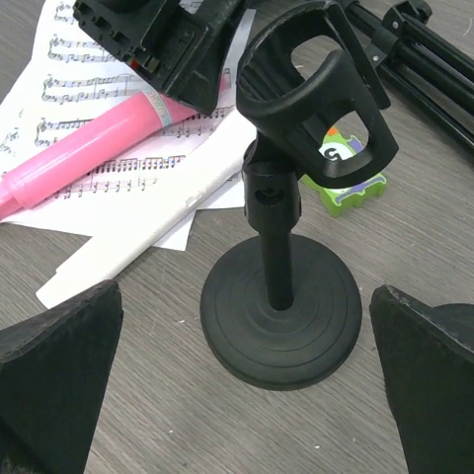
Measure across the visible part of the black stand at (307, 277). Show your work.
Physical size ≈ 9.6 cm
Edges: (229, 251), (358, 294)
Size in pixels = sqrt((358 - 229)^2 + (294 - 251)^2) = 136 px
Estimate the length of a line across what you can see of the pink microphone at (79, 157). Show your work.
Physical size ≈ 3.2 cm
Edges: (67, 136), (87, 171)
Size in pixels = sqrt((87 - 67)^2 + (171 - 136)^2) = 40 px
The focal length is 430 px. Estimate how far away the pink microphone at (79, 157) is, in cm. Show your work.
Distance from the camera = focal length * physical size / size in pixels = 430 * 3.2 / 40 = 34.4 cm
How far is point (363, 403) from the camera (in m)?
0.274
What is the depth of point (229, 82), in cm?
40.6
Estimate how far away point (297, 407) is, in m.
0.274
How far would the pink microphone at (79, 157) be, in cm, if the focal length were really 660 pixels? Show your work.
Distance from the camera = focal length * physical size / size in pixels = 660 * 3.2 / 40 = 52.8 cm
